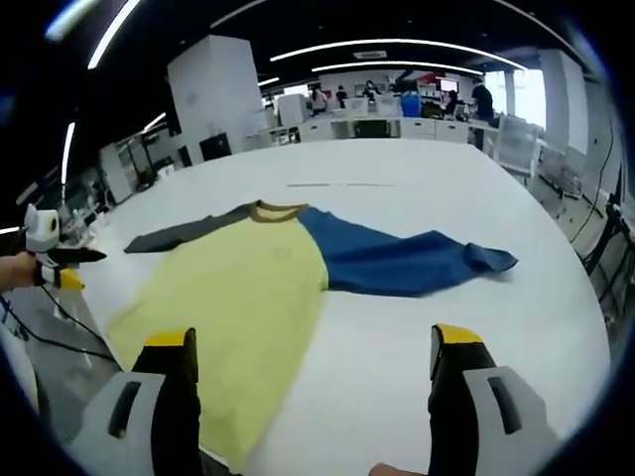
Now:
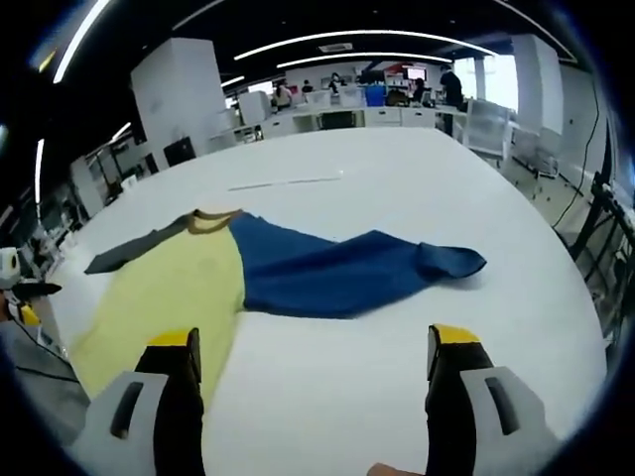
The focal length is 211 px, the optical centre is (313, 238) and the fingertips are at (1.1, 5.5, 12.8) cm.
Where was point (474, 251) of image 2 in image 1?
[508, 252]
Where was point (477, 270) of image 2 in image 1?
[511, 266]
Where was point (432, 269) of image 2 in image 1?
[478, 262]
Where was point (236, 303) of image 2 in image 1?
[321, 284]
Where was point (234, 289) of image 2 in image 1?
[316, 271]
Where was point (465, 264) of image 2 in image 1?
[502, 261]
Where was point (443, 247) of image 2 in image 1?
[484, 248]
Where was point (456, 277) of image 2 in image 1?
[496, 270]
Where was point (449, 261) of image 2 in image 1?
[490, 258]
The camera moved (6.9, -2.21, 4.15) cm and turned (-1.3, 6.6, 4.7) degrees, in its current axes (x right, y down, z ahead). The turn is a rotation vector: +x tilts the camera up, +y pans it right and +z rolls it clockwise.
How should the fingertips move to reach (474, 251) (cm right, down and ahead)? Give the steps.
Same point in image 1: (508, 252)
Lens distortion: too large to triangulate
Estimated depth: about 20.0 cm
Right of the camera: about 19.6 cm
Down from the camera: about 1.5 cm
Offset = (right, down, depth) - fingertips = (19.6, 1.5, 20.0) - (1.1, 5.5, 12.8) = (18.5, -4.0, 7.2) cm
Between the fingers? no
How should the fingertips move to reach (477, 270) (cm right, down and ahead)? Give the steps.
Same point in image 1: (511, 266)
Lens distortion: too large to triangulate
Estimated depth: about 17.4 cm
Right of the camera: about 17.7 cm
Down from the camera: about 3.5 cm
Offset = (right, down, depth) - fingertips = (17.7, 3.5, 17.4) - (1.1, 5.5, 12.8) = (16.6, -2.0, 4.6) cm
Between the fingers? no
